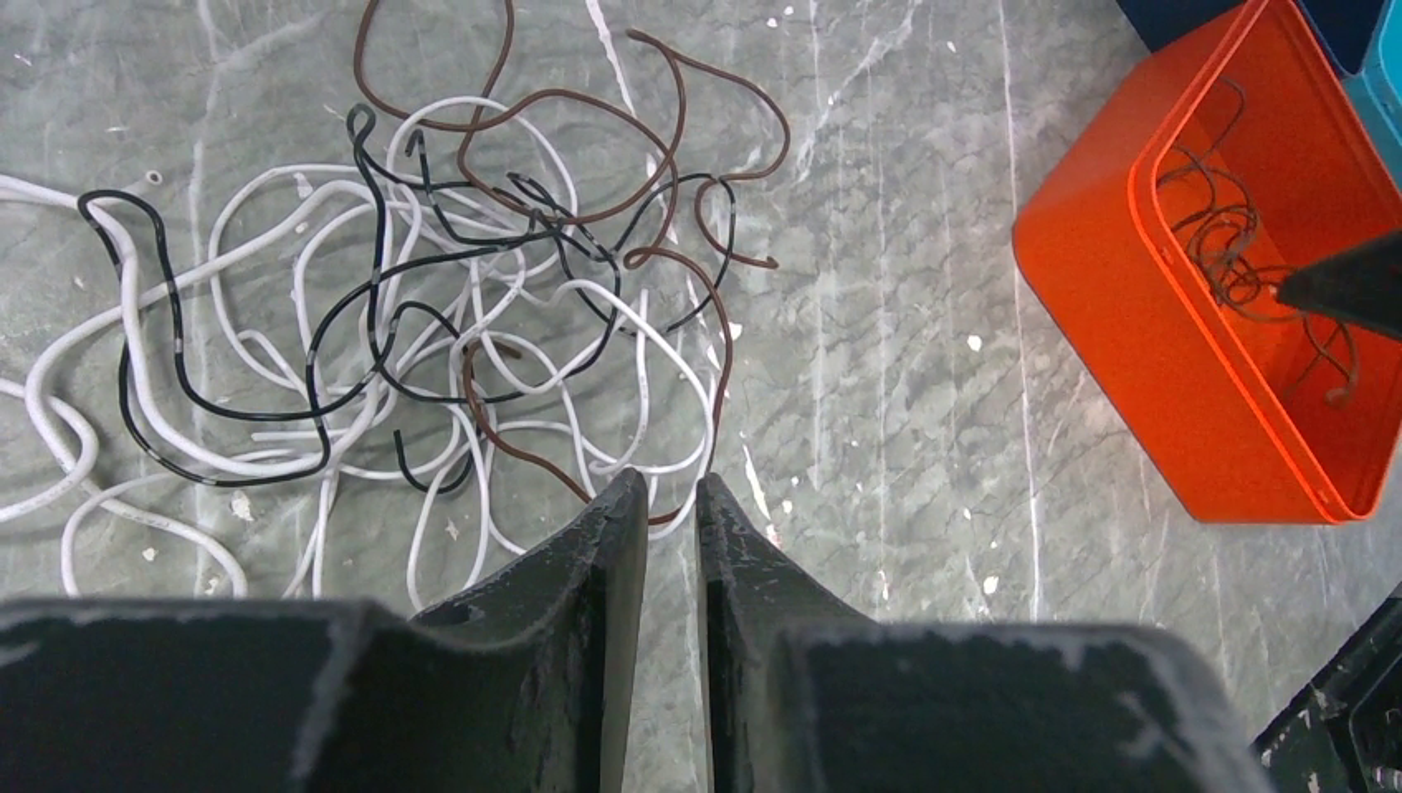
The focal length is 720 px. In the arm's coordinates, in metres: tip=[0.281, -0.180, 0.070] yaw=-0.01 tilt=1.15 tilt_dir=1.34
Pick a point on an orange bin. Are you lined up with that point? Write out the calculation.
Orange bin: pixel (1268, 458)
Spot straight below the gripper: (580, 501)
Gap right in the image: about 0.272 m
Gap up in the image: about 0.026 m
Image right, in the arm's axes = (cos(yaw), sin(yaw)) = (cos(-0.01), sin(-0.01)) = (1.000, -0.010)
Image up, in the arm's axes = (-sin(yaw), cos(yaw)) = (0.010, 1.000)
Move = gap right * image right + gap up * image up = 0.272 * (1.000, -0.010) + 0.026 * (0.010, 1.000) = (0.272, 0.023) m
Target = tip + move = (0.281, -0.180) + (0.272, 0.023) = (0.553, -0.157) m
Distance to move = sqrt(0.272^2 + 0.023^2) = 0.273 m
Lined up (within 0.02 m)? 0.273 >= 0.02, so no
